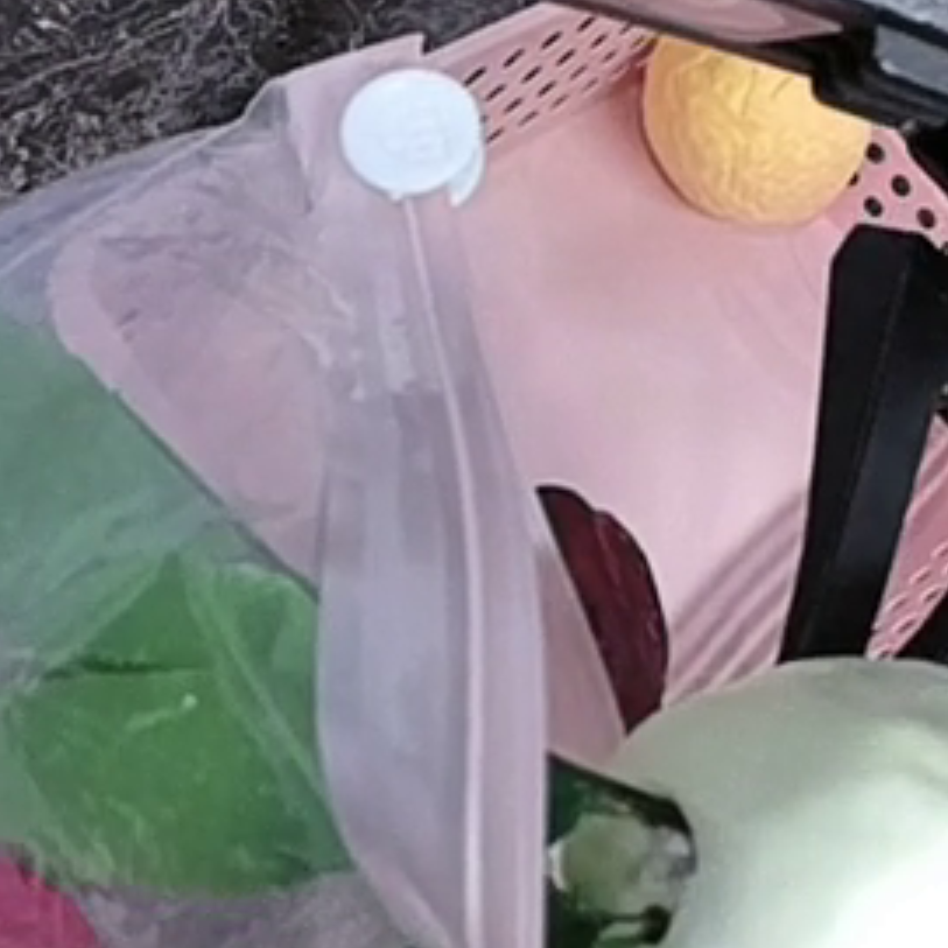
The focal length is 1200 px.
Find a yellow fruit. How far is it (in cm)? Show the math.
Position in the image: (746, 148)
Edge pixels: (645, 111), (852, 176)
Size in pixels = √((852 - 645)² + (176 - 111)²) = 217 px
Actual size ≈ 7.0 cm
Depth = focal length × actual size / size in pixels = 1200 × 7.0 / 217 = 38.7 cm
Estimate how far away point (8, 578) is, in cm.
27.0
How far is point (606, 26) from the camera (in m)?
0.348
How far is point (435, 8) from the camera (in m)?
0.403
